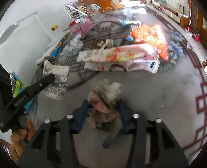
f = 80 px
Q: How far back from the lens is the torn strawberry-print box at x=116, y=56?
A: 0.128 m
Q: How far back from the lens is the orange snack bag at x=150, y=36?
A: 0.131 m
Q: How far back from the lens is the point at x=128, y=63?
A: 0.149 m
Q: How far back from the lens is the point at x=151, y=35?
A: 0.131 m
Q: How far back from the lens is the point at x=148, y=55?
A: 0.109 m
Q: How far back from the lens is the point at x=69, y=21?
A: 0.799 m
